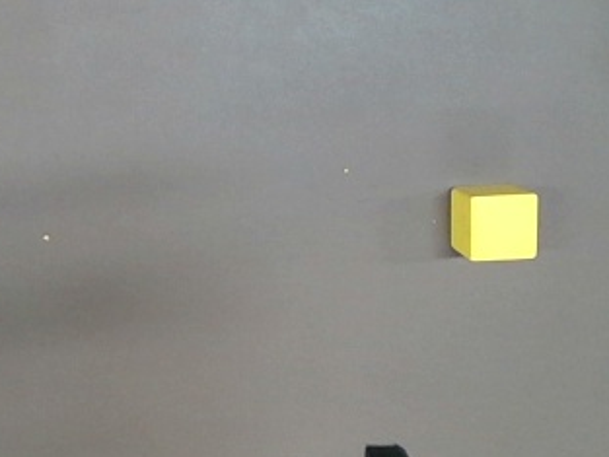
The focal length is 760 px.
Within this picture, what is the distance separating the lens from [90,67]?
56.6 cm

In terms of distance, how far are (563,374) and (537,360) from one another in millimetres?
25

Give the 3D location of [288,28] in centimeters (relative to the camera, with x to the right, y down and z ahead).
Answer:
(-1.3, -15.6, 58.1)

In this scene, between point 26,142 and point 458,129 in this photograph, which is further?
point 458,129

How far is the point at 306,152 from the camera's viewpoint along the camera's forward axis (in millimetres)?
603

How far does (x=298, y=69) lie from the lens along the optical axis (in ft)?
1.93

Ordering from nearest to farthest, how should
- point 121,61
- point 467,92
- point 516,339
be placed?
point 121,61, point 467,92, point 516,339

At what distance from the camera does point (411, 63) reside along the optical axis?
0.60m

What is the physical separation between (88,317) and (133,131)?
0.520 ft

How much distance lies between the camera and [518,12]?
60.3cm

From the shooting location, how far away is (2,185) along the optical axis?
57.5cm

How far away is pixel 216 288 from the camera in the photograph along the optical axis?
2.017ft

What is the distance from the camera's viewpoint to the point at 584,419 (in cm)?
67.8

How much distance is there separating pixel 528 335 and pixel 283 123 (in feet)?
0.88

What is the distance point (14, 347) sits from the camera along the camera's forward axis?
0.60 metres

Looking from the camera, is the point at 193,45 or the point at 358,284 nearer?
the point at 193,45

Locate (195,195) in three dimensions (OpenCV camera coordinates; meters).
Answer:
(-0.088, -0.027, 0.598)

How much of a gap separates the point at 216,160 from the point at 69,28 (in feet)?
0.51

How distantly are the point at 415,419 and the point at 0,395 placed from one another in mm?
348

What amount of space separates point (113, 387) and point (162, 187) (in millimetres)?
174

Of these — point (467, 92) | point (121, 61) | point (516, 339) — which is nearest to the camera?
point (121, 61)

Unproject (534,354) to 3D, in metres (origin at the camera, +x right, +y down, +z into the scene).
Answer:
(0.186, 0.103, 0.661)

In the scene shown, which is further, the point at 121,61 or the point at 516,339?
the point at 516,339
